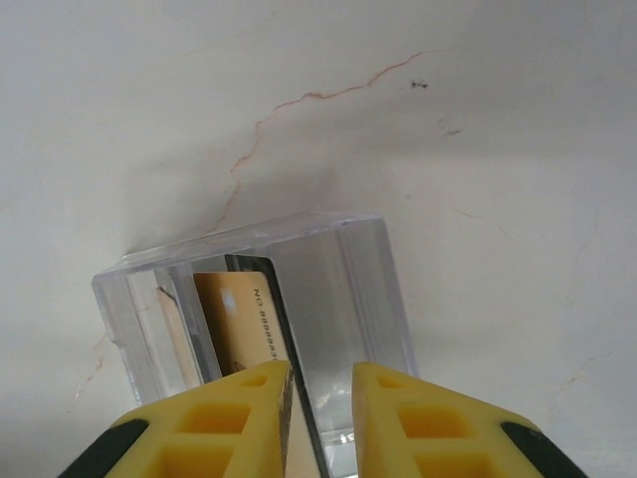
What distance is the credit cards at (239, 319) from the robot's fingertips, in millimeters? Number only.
49
